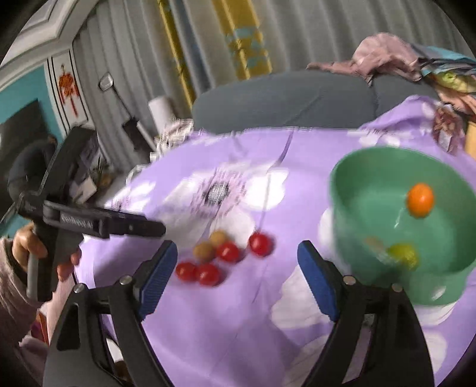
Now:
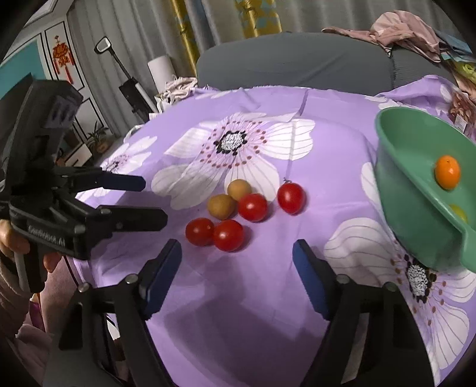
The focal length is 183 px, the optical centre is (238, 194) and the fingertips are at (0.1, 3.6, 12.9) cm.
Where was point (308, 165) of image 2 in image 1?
[278, 214]
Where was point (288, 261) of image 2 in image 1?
[253, 295]
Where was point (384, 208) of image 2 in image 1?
[339, 248]
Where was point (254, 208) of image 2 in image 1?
[229, 254]
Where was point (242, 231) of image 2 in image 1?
[219, 271]
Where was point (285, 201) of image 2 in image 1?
[255, 248]
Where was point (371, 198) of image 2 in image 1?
[324, 241]
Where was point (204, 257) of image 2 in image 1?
[188, 291]
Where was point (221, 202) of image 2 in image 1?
[203, 249]
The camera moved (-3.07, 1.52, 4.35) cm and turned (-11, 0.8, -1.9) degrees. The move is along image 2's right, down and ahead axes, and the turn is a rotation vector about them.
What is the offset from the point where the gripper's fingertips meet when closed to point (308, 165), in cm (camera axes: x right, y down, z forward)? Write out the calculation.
Same point in image 1: (278, 214)
Lens distortion: too large to triangulate
Depth ≈ 20.0 cm
Right of the camera ≈ 8.0 cm
Down from the camera ≈ -3.4 cm
Offset = (right, down, depth) - fingertips = (8.0, -3.4, 20.0) - (0.1, 3.6, 12.9) = (7.9, -7.0, 7.1) cm
Between the fingers? no
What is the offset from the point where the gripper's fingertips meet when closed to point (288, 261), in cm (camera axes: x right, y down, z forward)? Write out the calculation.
Same point in image 1: (253, 295)
Lens distortion: significant, but it mostly cancels in the depth
With the camera's turn undone = (253, 295) rotated by (11, -0.8, 1.9) degrees = (247, 253)
Shift in x = 247 - 288 = -41 px
Pixels from centre = 247 - 238 = 9 px
Depth = (focal length × move right - pixels from centre × move ahead) / shift = (183 × (-3.07) - 9 × 4.35) / (-41) = (-561.81 - 39.15) / (-41) = -600.96 / (-41) = 14.7 cm
Right of the camera ≈ 4.3 cm
Down from the camera ≈ 5.8 cm
Offset = (right, down, depth) - fingertips = (4.3, 5.8, 14.7) - (0.1, 3.6, 12.9) = (4.2, 2.2, 1.8) cm
Between the fingers? no
